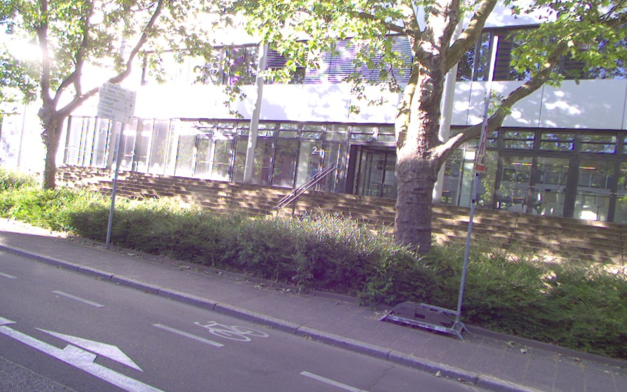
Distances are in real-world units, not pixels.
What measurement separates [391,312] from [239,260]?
9.87 feet

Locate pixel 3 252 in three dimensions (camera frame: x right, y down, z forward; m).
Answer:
(-6.22, 1.10, 9.52)

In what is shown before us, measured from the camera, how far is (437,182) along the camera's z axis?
921 centimetres

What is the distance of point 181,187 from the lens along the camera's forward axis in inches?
798

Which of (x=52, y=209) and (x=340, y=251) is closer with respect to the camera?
(x=340, y=251)

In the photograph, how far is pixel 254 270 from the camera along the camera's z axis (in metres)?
9.61

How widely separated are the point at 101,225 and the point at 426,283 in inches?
296

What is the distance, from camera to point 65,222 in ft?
39.1

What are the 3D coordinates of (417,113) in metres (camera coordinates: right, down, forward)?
(1.77, -1.37, 8.95)

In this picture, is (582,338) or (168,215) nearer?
(582,338)

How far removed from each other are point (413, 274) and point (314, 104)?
16.3 metres

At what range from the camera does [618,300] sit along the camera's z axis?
7650mm

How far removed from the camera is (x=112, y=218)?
1086cm

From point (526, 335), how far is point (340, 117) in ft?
54.0

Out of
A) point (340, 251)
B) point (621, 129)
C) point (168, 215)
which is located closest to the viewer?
point (340, 251)

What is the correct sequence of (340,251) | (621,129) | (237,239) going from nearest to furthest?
(340,251) → (237,239) → (621,129)

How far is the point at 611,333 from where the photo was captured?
23.2 feet

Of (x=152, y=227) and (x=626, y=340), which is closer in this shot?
(x=626, y=340)

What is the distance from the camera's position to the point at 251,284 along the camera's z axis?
9.12m

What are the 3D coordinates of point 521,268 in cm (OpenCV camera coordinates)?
(335, 115, 861)

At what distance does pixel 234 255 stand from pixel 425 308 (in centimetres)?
374

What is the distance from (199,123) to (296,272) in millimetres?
19361

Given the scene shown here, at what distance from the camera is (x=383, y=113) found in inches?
873
